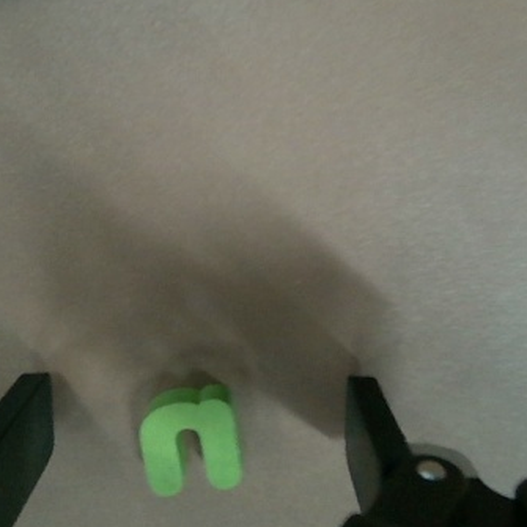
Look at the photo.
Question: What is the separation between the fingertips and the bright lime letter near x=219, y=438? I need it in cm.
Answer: 2.0 cm away.

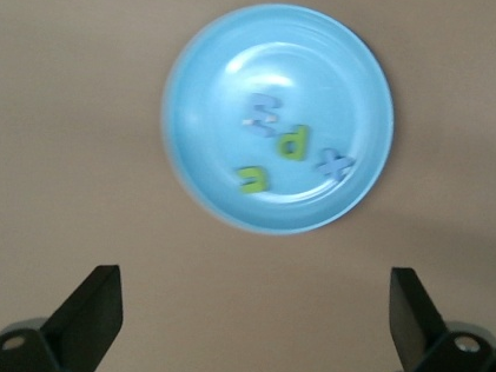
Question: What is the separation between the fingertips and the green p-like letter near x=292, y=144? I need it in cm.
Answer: 25.2 cm away.

